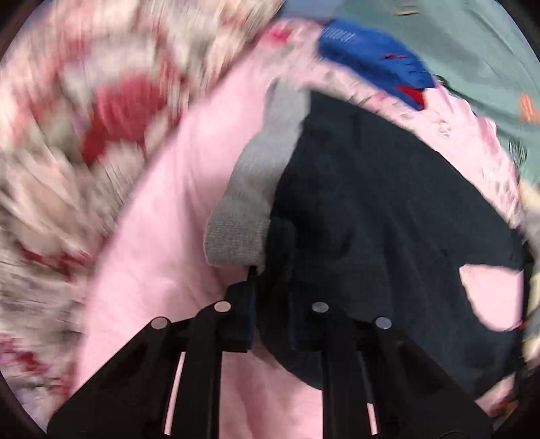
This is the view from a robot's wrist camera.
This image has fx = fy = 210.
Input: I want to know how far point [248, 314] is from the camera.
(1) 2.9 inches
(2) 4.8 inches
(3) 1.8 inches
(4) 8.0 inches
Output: (1) 2.9 inches
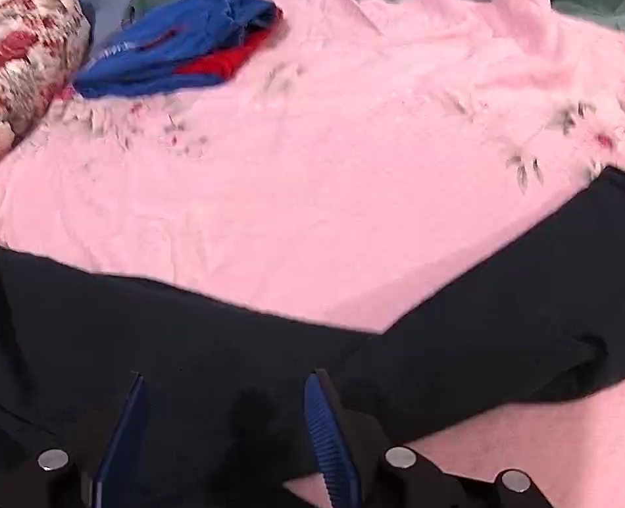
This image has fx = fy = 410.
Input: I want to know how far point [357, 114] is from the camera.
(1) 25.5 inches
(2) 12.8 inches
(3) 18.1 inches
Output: (2) 12.8 inches
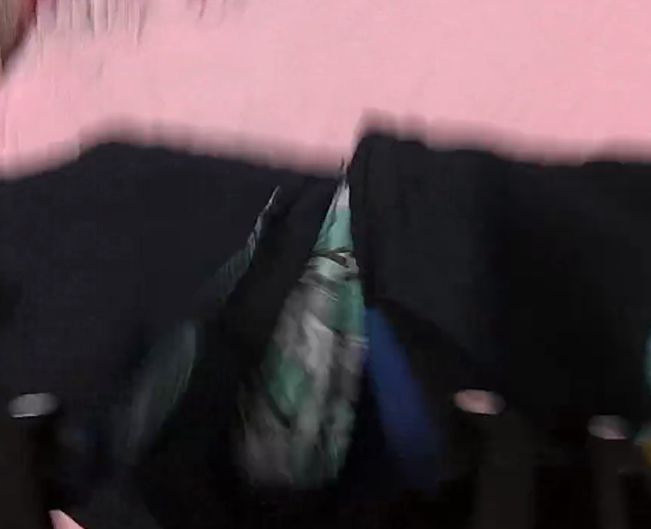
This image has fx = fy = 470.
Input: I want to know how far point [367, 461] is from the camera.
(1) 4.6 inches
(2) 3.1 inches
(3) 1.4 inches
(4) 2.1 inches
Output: (1) 4.6 inches
